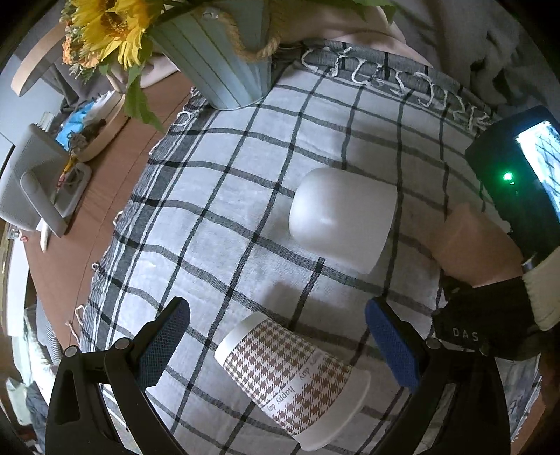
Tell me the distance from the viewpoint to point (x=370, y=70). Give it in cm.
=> That's 22.0 centimetres.
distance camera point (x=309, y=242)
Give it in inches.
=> About 5.8 inches from the camera.
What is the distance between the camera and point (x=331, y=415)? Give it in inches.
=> Close to 3.4 inches.
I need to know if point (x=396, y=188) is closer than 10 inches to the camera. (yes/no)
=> Yes
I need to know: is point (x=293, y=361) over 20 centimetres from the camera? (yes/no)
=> No
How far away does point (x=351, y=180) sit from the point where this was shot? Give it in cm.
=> 13.1 centimetres, roughly.
